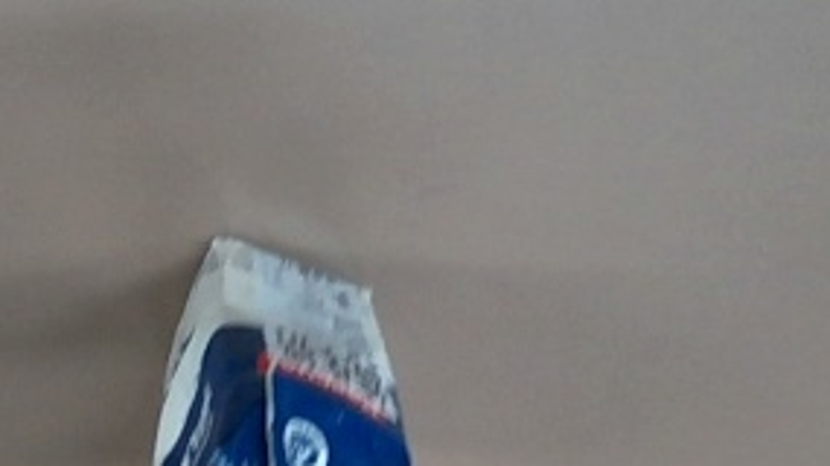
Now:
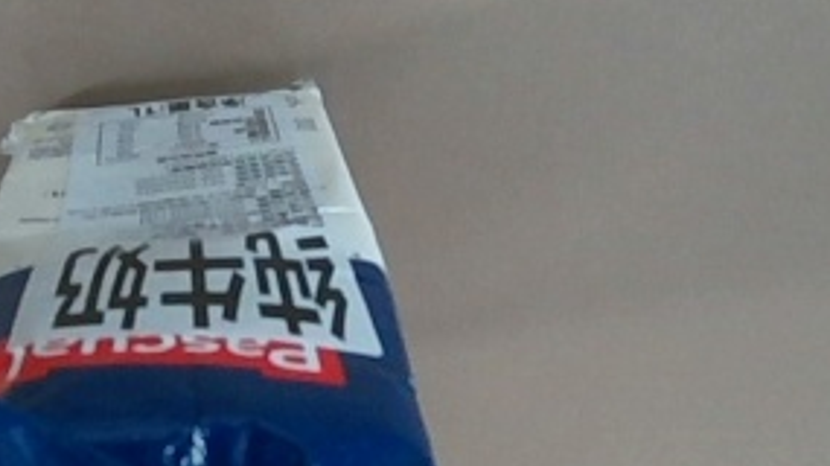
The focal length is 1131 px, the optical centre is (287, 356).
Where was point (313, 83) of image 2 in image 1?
[368, 288]
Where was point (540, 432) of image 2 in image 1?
out of view
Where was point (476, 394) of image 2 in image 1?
out of view
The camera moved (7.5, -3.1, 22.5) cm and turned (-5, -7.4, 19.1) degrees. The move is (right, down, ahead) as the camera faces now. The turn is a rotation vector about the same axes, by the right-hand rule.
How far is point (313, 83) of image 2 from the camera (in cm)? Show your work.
Match in image 1: (368, 288)
Lens distortion: small
With the camera's turn undone = (368, 288) rotated by (5, 7.4, -19.1) degrees = (472, 140)
Shift in x = 472 - 313 = 159 px
Pixels from centre = 472 - 287 = 185 px
Depth = (focal length · move right - pixels from centre · move ahead) / shift = (1131 · 7.5 - 185 · 22.5) / 159 = (8482.5 - 4162.5) / 159 = 4320 / 159 = 27.2 cm
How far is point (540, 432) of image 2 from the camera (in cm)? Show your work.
Match in image 1: out of view, so can't triangulate
Depth ≈ 31.8 cm
